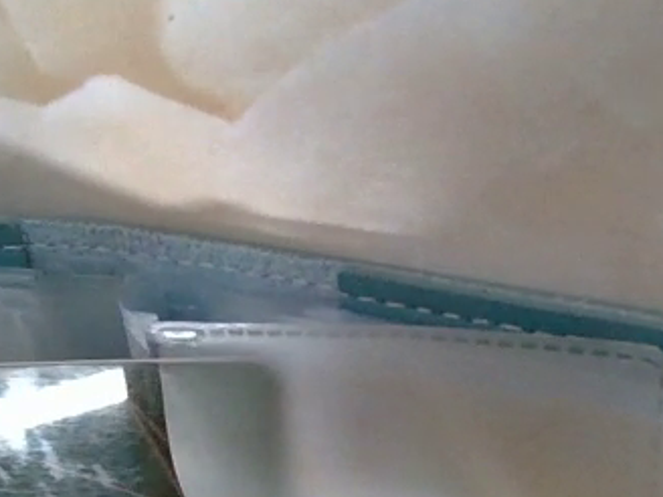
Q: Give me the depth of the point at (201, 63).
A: around 0.085 meters
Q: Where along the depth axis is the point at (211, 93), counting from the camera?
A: around 0.086 meters
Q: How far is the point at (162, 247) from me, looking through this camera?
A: around 0.094 meters
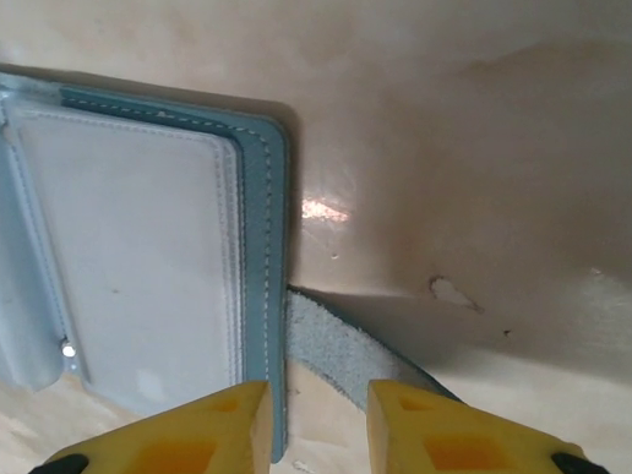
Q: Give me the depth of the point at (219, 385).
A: around 0.130 meters
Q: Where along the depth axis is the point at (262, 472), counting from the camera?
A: around 0.086 meters
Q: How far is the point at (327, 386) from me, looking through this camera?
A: around 0.126 meters
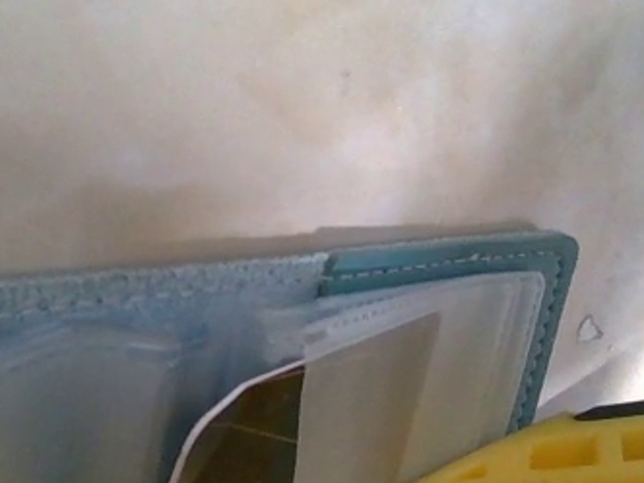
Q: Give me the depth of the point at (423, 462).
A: around 0.125 meters
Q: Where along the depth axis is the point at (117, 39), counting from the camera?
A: around 0.069 meters
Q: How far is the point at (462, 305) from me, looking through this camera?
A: around 0.120 meters
